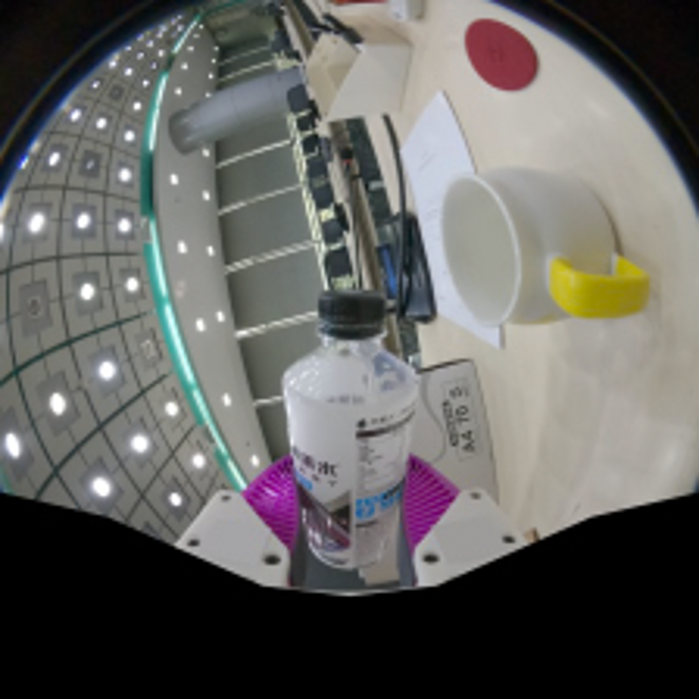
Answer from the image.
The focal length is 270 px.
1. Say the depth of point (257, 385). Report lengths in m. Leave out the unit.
5.07
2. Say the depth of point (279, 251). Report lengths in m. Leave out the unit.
4.89
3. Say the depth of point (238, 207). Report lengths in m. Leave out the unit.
4.74
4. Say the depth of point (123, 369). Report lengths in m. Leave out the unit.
1.83
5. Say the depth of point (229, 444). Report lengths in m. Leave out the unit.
3.61
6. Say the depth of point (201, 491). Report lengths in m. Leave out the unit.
2.47
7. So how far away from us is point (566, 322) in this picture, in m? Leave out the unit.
0.15
